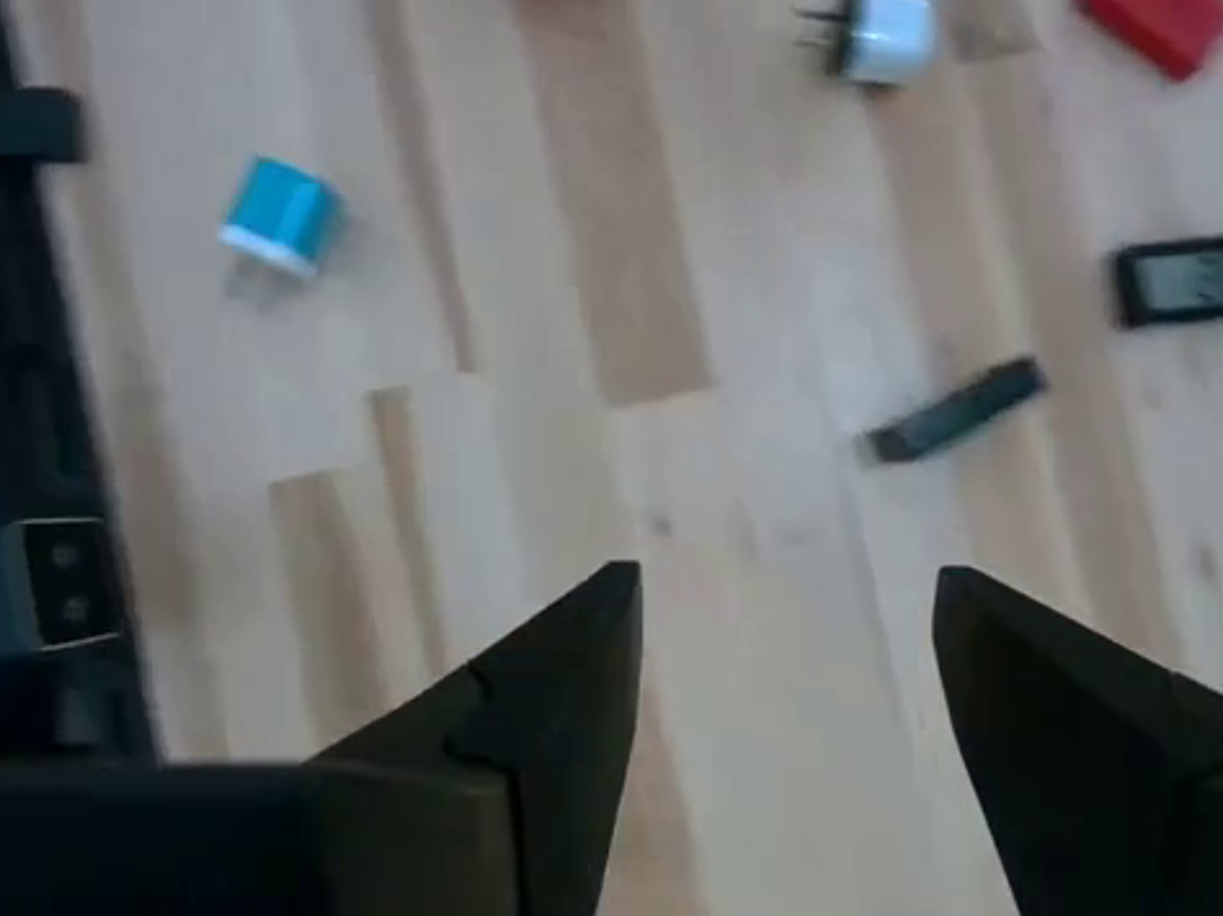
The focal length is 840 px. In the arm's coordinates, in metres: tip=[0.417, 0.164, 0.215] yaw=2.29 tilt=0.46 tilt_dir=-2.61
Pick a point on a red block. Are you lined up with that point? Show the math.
Red block: pixel (1157, 24)
Spot straight below the gripper: (687, 557)
Error right in the image ≈ 0.197 m
Error up in the image ≈ 0.226 m
Image right, in the arm's axes = (cos(yaw), sin(yaw)) = (cos(2.29), sin(2.29)) = (-0.659, 0.752)
Image up, in the arm's axes = (-sin(yaw), cos(yaw)) = (-0.752, -0.659)
Move = error right × image right + error up × image up = 0.197 × (-0.659, 0.752) + 0.226 × (-0.752, -0.659) = (-0.300, -0.001) m
New position = tip + move = (0.417, 0.164) + (-0.300, -0.001) = (0.117, 0.163) m
Length of the move = √((-0.300)² + (-0.001)²) = 0.300 m
Lined up (within 0.02 m)? 0.300 ≥ 0.02, so no
